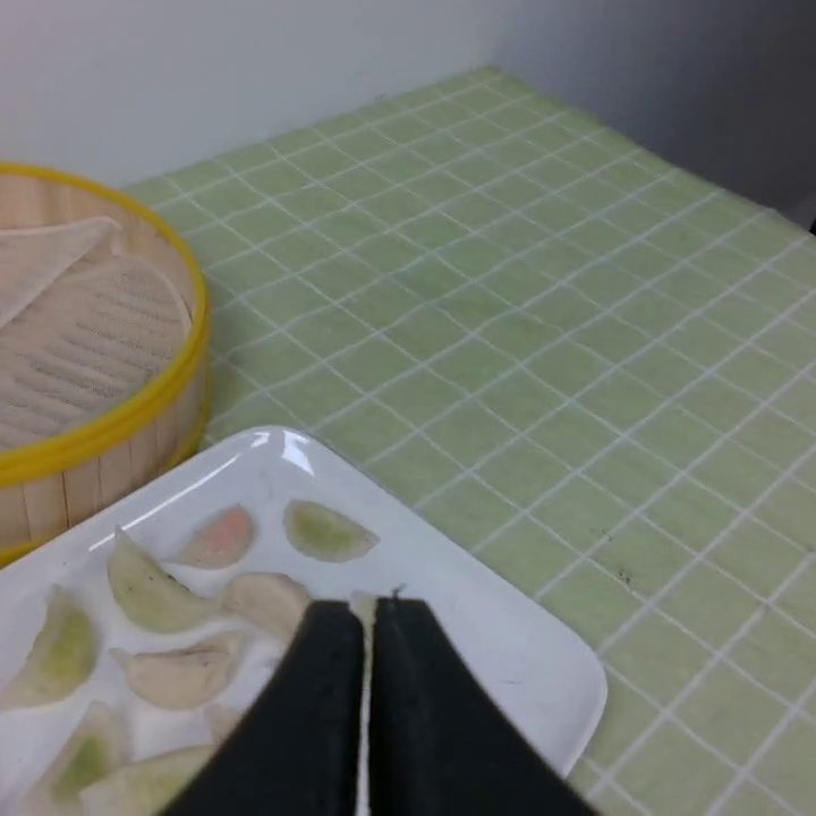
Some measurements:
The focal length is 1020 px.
Question: What is the longest measurement of the whitish dumpling at pixel x=160, y=604?
Answer: 0.048m.

Question: the whitish dumpling at pixel x=160, y=604, width
Answer: 0.026m.

Question: What's the range from the camera to the white square plate at pixel x=533, y=664?
Answer: 0.469m.

